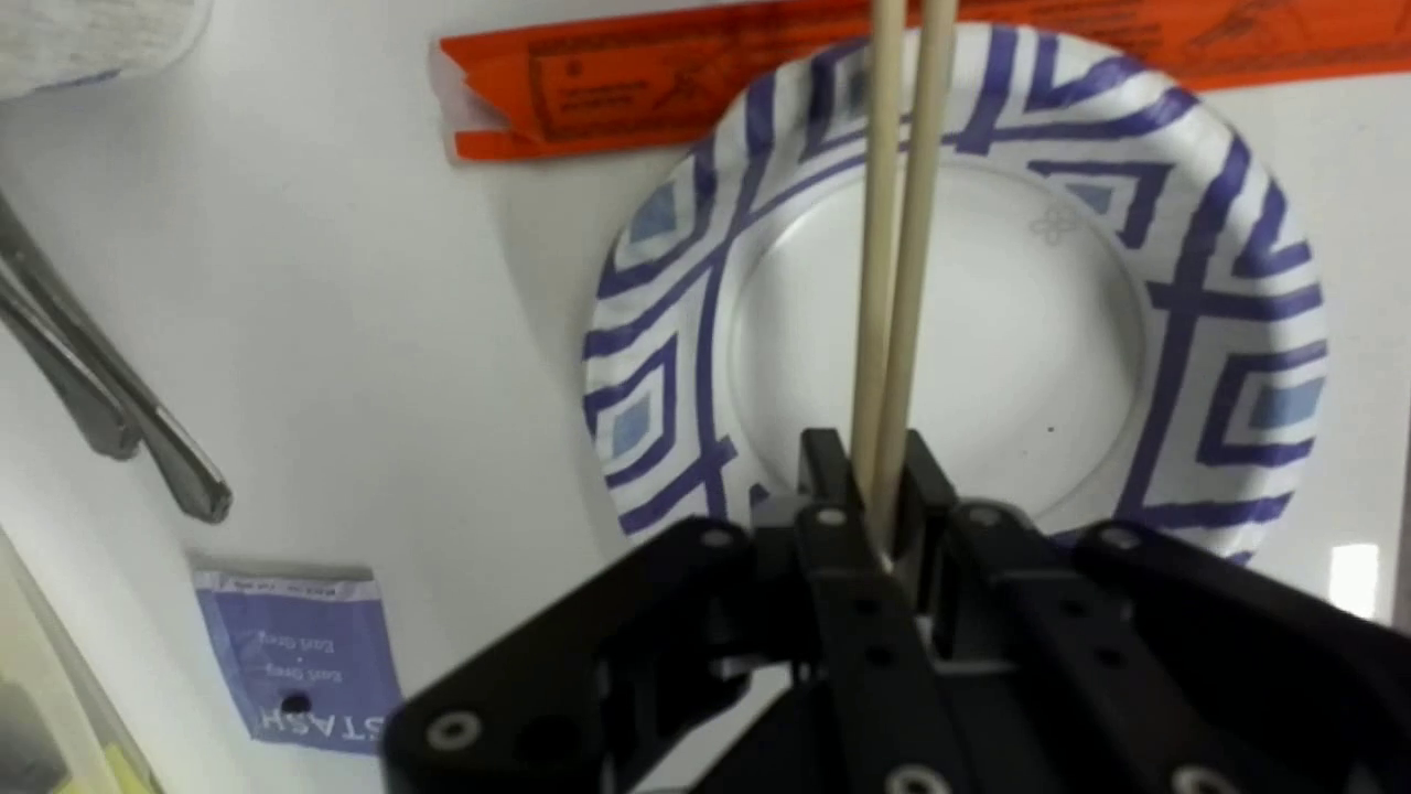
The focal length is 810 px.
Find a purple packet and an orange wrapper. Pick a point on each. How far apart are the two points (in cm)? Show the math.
Purple packet: at (295, 630), depth ≈ 26.5 cm
Orange wrapper: at (629, 81), depth ≈ 17.8 cm
Offset in the image plane ≈ 18.8 cm
Depth offset = 26.5 - 17.8 = 8.7 cm
Straight-line distance = sqrt(offset in the image plane^2 + depth offset^2) = sqrt(18.8^2 + 8.7^2) = 20.7 cm
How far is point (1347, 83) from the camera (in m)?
0.167
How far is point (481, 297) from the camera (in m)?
0.214
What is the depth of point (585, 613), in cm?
10.3
